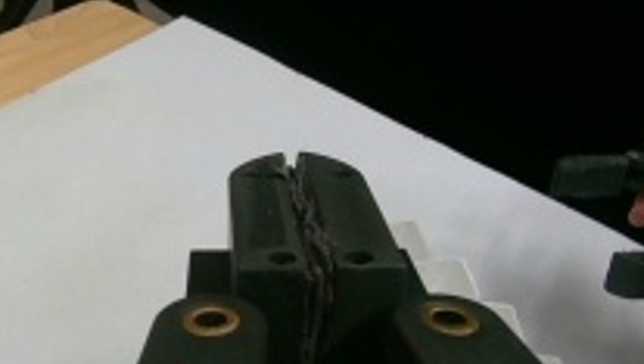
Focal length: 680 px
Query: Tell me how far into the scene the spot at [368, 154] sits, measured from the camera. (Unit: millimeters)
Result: 549 millimeters.
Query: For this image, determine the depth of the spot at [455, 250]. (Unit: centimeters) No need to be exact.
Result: 49 centimeters.
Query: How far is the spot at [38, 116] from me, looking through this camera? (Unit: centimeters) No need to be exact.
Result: 46 centimeters.
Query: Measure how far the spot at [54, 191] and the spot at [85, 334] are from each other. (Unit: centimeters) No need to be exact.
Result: 11 centimeters.
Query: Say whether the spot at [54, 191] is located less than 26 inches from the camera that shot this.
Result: Yes.
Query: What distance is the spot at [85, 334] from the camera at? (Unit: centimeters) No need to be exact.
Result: 34 centimeters.
